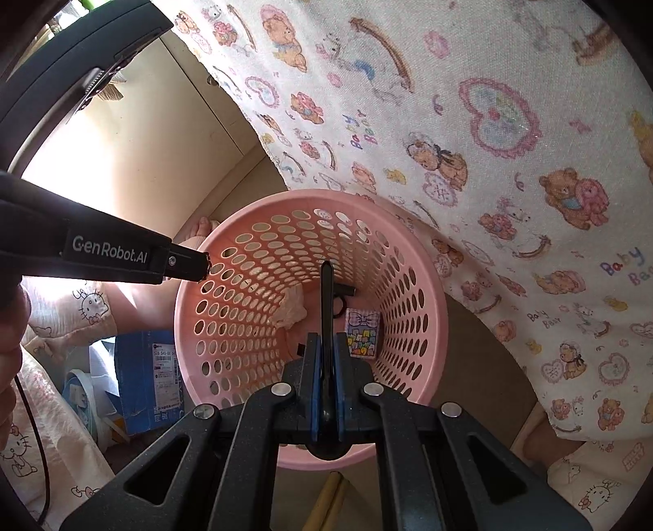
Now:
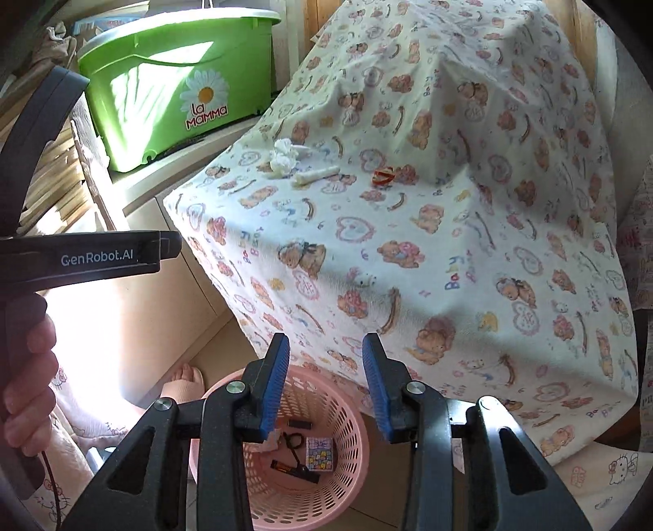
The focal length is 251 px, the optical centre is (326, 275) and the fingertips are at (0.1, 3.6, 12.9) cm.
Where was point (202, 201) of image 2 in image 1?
out of view
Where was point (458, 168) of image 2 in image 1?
out of view
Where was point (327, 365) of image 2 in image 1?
[398, 188]
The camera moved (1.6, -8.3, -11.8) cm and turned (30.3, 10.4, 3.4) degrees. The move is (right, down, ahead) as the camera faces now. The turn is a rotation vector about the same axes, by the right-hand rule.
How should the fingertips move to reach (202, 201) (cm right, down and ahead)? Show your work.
Match in image 1: out of view, so can't triangulate
Depth ≈ 24.7 cm
Right of the camera ≈ -13.8 cm
Down from the camera ≈ -8.2 cm
Offset = (right, down, depth) - fingertips = (-13.8, -8.2, 24.7) - (0.1, 3.6, 12.9) = (-13.9, -11.8, 11.8) cm
Is that point where the fingertips would close? no
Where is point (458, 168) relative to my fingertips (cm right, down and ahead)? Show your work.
Match in image 1: out of view, so can't triangulate
Depth ≈ 23.8 cm
Right of the camera ≈ 15.1 cm
Down from the camera ≈ -12.1 cm
Offset = (right, down, depth) - fingertips = (15.1, -12.1, 23.8) - (0.1, 3.6, 12.9) = (15.0, -15.7, 10.9) cm
Is that point where the fingertips would close? no
